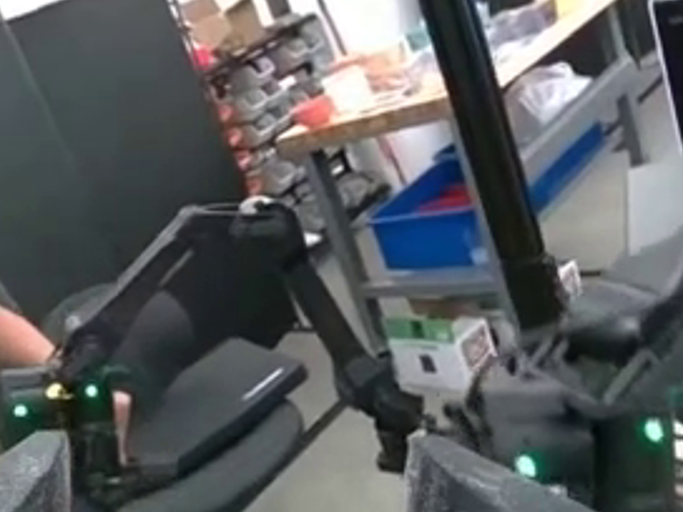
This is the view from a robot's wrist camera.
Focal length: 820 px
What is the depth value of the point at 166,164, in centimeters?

285.6 cm

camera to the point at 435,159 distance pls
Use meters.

2.715 m

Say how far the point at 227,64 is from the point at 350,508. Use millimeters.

2084 mm

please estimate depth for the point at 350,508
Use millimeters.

2410 mm

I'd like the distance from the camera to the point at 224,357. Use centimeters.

192.5 cm

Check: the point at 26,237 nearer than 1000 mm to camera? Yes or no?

No

